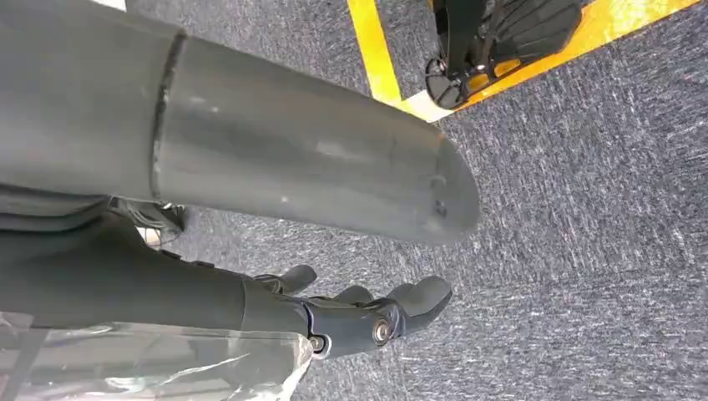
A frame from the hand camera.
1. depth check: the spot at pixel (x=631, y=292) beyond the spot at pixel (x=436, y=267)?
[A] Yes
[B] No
B
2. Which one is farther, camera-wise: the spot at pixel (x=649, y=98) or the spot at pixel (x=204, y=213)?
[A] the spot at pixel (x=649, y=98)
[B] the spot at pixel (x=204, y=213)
B
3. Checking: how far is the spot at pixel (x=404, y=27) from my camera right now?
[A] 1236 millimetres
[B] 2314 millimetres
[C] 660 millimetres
C
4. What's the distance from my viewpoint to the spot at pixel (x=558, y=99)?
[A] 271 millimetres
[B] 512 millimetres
B
